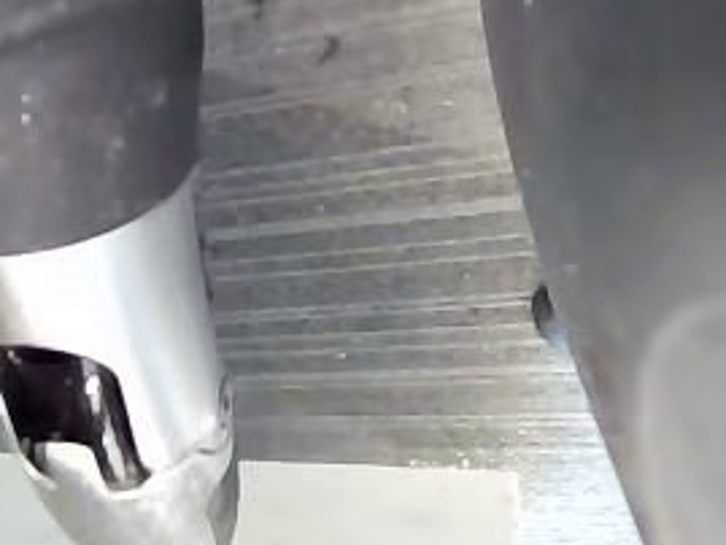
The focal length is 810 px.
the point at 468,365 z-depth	706 mm
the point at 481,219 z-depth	662 mm
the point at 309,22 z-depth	614 mm
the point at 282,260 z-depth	684 mm
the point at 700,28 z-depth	79 mm
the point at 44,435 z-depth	71 mm
